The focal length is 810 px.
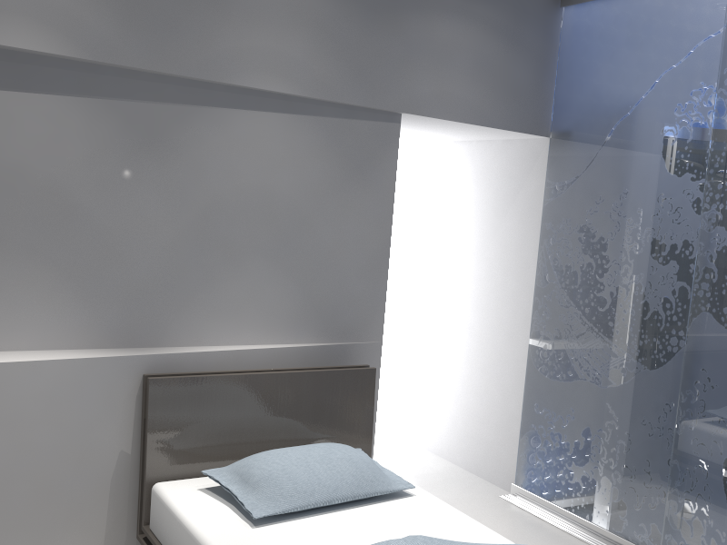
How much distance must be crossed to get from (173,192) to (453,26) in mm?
1592

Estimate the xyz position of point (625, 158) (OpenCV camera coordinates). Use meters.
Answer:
(1.26, -0.55, 3.84)

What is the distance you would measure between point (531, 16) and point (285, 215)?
1.71 m

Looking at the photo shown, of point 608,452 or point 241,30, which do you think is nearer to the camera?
point 241,30

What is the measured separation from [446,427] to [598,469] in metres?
1.29

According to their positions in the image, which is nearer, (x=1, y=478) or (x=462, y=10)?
(x=1, y=478)

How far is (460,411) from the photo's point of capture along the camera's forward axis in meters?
4.94

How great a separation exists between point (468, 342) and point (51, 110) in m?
2.76

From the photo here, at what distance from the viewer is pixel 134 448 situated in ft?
10.6

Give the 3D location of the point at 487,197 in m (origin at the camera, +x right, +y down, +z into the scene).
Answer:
(0.74, -0.44, 4.77)

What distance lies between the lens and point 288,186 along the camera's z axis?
3.58 meters

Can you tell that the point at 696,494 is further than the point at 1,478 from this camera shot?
Yes

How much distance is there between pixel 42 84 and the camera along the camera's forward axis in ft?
9.98

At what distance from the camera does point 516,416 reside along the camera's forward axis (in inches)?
177

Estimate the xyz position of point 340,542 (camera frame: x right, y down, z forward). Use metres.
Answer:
(-0.08, 0.91, 2.69)

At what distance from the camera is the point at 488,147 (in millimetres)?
4773

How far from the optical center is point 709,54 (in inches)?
136

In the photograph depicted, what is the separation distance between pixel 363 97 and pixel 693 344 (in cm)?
183

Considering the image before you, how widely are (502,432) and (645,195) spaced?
1634 mm

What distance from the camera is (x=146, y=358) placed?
3212 mm

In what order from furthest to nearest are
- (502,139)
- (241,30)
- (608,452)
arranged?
(502,139), (608,452), (241,30)

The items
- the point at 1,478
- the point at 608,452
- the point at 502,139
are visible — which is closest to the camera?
the point at 1,478

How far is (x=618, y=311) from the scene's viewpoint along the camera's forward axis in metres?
3.85
